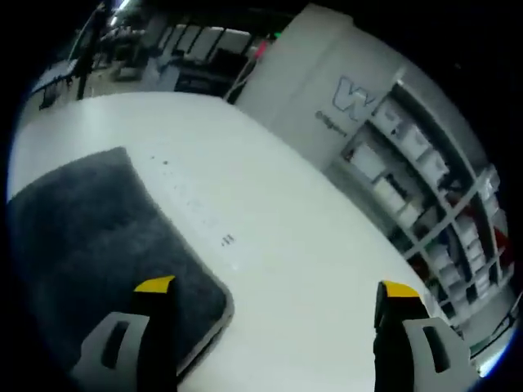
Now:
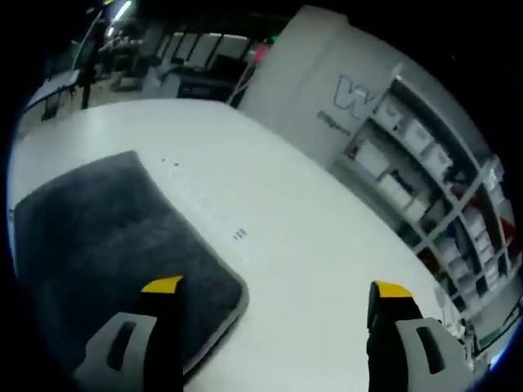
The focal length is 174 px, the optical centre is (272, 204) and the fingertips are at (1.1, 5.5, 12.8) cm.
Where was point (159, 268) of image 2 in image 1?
[146, 274]
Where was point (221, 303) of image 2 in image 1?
[206, 313]
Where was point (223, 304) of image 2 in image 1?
[208, 313]
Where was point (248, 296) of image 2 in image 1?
[233, 307]
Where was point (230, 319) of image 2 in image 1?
[213, 330]
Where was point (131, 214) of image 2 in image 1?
[119, 216]
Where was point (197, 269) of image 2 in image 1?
[183, 276]
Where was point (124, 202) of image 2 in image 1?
[113, 203]
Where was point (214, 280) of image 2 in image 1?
[200, 288]
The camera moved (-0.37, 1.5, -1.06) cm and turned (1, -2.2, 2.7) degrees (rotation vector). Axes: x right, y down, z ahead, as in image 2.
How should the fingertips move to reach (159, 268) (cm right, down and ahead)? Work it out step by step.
Same point in image 1: (146, 274)
Lens distortion: too large to triangulate
Depth ≈ 16.1 cm
Right of the camera ≈ -13.1 cm
Down from the camera ≈ 7.4 cm
Offset = (right, down, depth) - fingertips = (-13.1, 7.4, 16.1) - (1.1, 5.5, 12.8) = (-14.2, 1.9, 3.3) cm
Between the fingers? no
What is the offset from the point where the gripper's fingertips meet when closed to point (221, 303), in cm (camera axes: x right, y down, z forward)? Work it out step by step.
Same point in image 1: (206, 313)
Lens distortion: too large to triangulate
Depth ≈ 16.8 cm
Right of the camera ≈ -5.7 cm
Down from the camera ≈ 11.2 cm
Offset = (right, down, depth) - fingertips = (-5.7, 11.2, 16.8) - (1.1, 5.5, 12.8) = (-6.8, 5.7, 4.0) cm
Between the fingers? no
